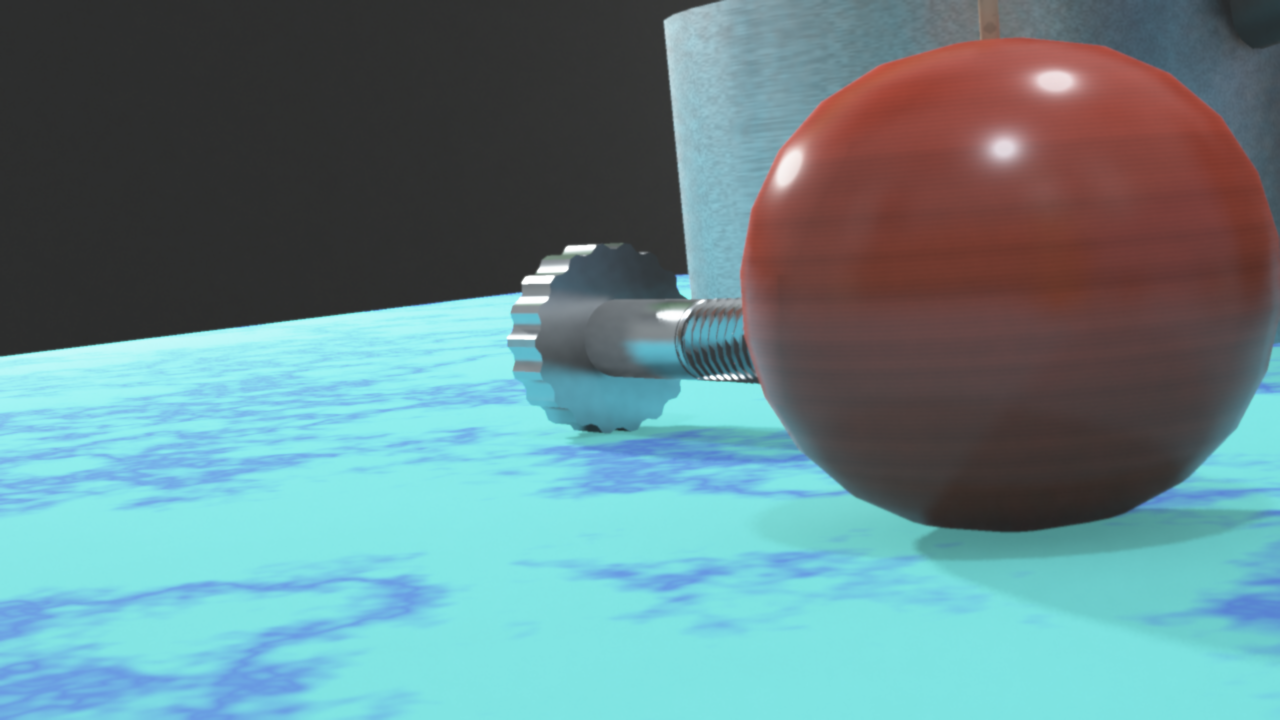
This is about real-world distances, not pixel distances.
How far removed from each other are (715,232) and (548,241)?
9.310ft

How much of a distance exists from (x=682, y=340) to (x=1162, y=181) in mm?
157

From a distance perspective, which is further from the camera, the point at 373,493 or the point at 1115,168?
the point at 373,493

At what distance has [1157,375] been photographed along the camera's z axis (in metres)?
0.23

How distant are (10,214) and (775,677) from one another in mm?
3687

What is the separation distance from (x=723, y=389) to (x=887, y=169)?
0.26 metres

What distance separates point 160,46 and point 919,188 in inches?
136.64

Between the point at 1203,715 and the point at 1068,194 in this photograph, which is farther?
the point at 1068,194

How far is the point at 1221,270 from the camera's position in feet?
0.77

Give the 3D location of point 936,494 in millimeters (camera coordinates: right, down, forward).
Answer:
(35, 16, 245)

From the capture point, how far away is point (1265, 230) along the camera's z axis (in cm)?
24.4

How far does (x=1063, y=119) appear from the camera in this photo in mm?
234

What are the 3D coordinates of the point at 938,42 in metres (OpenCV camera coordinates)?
(0.070, -0.074, 0.479)

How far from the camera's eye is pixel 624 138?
10.822 feet

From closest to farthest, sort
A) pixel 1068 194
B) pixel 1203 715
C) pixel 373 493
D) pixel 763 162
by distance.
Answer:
pixel 1203 715 → pixel 1068 194 → pixel 373 493 → pixel 763 162

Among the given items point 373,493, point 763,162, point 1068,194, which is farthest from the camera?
point 763,162

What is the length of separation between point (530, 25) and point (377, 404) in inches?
112.84

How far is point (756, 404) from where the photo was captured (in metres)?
0.45

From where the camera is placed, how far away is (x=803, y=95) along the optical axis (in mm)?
496

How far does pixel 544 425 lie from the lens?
0.44m

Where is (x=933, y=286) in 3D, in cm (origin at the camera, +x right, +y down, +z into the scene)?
(3.3, -0.8, 23.2)

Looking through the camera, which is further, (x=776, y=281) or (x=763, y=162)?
(x=763, y=162)

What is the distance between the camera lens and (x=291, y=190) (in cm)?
349.9
